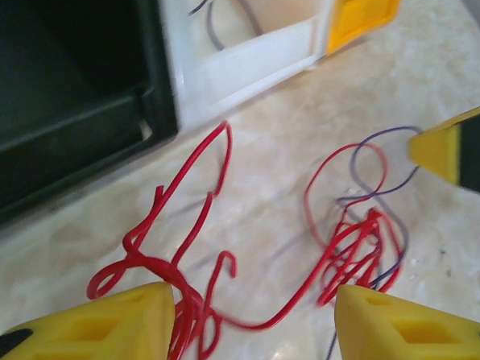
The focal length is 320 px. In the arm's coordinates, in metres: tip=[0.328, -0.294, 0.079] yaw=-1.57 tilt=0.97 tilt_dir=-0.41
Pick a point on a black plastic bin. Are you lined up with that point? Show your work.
Black plastic bin: pixel (84, 80)
Going straight down, the gripper lands at: (186, 305)
Error right in the picture: about -0.061 m
Error up in the picture: about 0.097 m
Picture right, in the arm's axes = (cos(yaw), sin(yaw)) = (cos(-1.57), sin(-1.57)) = (0.001, -1.000)
Picture up, in the arm's axes = (-sin(yaw), cos(yaw)) = (1.000, 0.001)
Move = error right * picture right + error up * picture up = -0.061 * (0.001, -1.000) + 0.097 * (1.000, 0.001) = (0.097, 0.061) m
Target = tip + move = (0.328, -0.294) + (0.097, 0.061) = (0.425, -0.233) m
Length of the move = sqrt(0.097^2 + 0.061^2) = 0.115 m
Lined up (within 0.02 m)? 0.115 >= 0.02, so no
